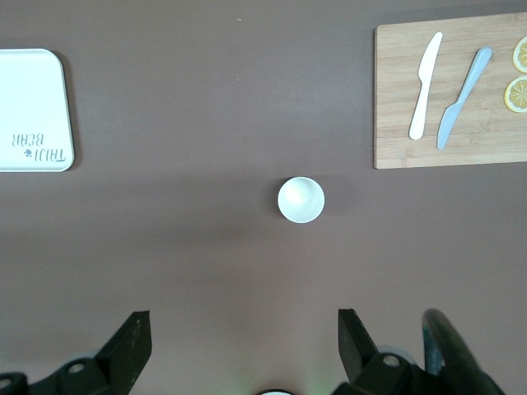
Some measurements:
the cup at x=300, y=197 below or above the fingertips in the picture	above
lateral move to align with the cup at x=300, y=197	right by 80 millimetres
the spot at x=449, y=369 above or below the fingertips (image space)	below
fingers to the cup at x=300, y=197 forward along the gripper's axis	423 millimetres
